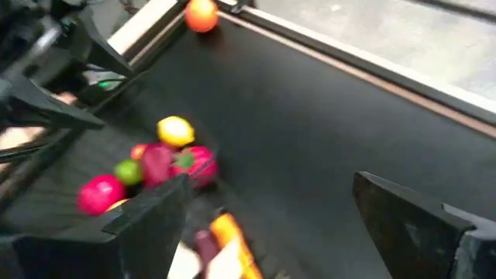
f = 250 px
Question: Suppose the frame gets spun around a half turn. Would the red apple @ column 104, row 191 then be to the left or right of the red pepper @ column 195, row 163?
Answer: right

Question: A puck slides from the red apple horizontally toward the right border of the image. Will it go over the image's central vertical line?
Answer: yes

